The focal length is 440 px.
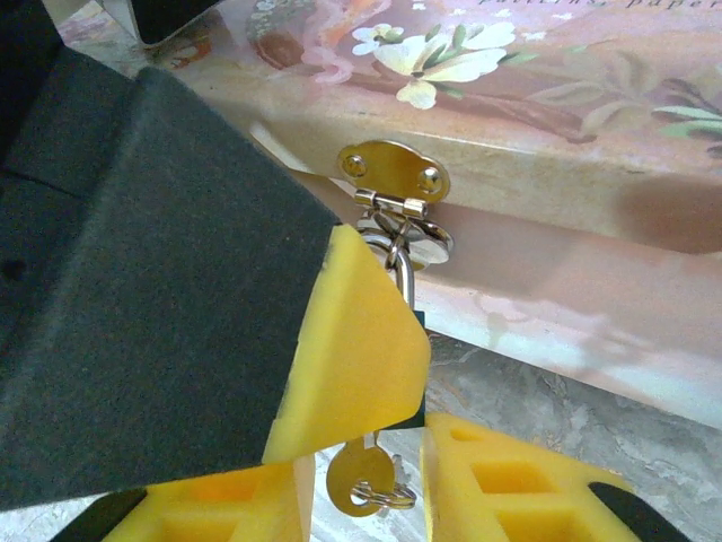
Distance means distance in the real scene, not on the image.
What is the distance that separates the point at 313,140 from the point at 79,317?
0.177 feet

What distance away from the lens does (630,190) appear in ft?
0.225

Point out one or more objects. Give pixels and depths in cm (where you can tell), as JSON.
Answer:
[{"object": "pink flower-printed box", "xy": [542, 102], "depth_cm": 7.5}, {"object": "tiny padlock", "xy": [403, 282]}, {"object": "brass hasp", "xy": [395, 169], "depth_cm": 8.5}, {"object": "small brass-toned key", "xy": [352, 472], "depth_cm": 8.8}]

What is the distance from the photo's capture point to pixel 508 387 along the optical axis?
0.180 meters

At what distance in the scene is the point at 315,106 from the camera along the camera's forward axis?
0.281 feet

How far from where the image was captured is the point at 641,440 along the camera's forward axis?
0.162 metres

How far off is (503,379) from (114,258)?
0.162m

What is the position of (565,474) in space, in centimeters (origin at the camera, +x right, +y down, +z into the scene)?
(3.1, 3.1, 6.6)

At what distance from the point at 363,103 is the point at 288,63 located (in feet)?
0.080

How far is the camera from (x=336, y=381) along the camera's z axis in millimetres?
64

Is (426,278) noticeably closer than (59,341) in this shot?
No

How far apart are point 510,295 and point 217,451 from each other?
83mm

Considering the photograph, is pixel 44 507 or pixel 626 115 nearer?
pixel 626 115

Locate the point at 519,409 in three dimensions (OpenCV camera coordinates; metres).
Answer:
(0.063, 0.055, 0.176)

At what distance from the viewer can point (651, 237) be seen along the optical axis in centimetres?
7.3

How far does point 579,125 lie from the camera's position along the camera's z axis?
0.234 ft

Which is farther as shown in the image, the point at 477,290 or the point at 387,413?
the point at 477,290

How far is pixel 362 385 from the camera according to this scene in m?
0.070
